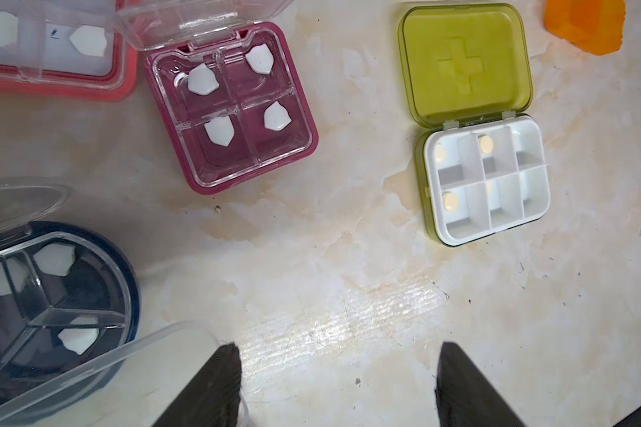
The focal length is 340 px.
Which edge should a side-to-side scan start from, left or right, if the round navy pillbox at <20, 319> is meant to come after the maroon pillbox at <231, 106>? Right
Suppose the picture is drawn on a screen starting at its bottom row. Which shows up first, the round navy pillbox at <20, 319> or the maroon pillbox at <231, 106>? The round navy pillbox
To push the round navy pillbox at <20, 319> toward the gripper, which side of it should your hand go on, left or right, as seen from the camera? Left
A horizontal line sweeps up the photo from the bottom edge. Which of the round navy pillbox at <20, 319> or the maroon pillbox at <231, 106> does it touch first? The round navy pillbox
